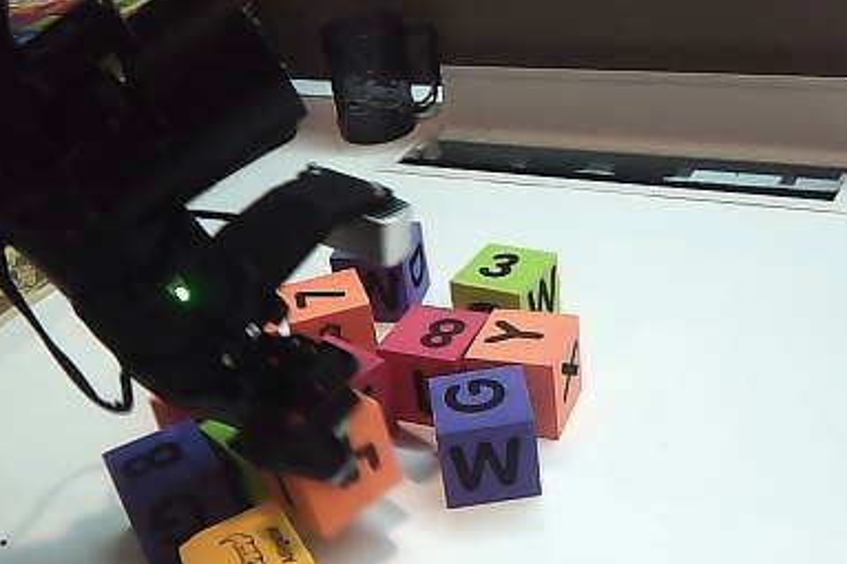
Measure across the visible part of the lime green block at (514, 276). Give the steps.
True span ≈ 6.4 cm
Endpoints: (454, 275), (558, 278)
Apparent span = √((558 - 454)² + (278 - 275)²) = 104 px
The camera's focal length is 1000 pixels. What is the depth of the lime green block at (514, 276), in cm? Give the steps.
Distance = focal length · true span / apparent span = 1000 · 6.4 / 104 = 61.5 cm
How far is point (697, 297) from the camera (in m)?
0.653
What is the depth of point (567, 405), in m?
0.560
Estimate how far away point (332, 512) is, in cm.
46.3
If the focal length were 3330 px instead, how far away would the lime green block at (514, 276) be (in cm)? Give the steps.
Distance = focal length · true span / apparent span = 3330 · 6.4 / 104 = 204.9 cm
